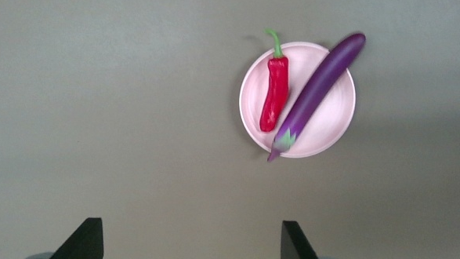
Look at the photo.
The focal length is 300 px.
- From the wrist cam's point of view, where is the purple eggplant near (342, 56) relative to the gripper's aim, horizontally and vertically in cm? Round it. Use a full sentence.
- To line the gripper up with the purple eggplant near (342, 56), it should move 21 cm to the right and 14 cm up.
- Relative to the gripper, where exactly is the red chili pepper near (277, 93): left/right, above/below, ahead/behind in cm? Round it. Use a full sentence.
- The arm brings its fingertips to the red chili pepper near (277, 93) by translating the gripper 12 cm to the right, 8 cm up and 35 cm forward.
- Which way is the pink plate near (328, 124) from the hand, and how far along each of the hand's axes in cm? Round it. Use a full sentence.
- Relative to the jaws and in their own frame, the pink plate near (328, 124) is 22 cm to the right, 3 cm up and 39 cm forward.
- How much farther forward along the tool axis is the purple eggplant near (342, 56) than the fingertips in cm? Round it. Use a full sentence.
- Depth-wise, along the approach, the purple eggplant near (342, 56) lies in front of the fingers by 32 cm.
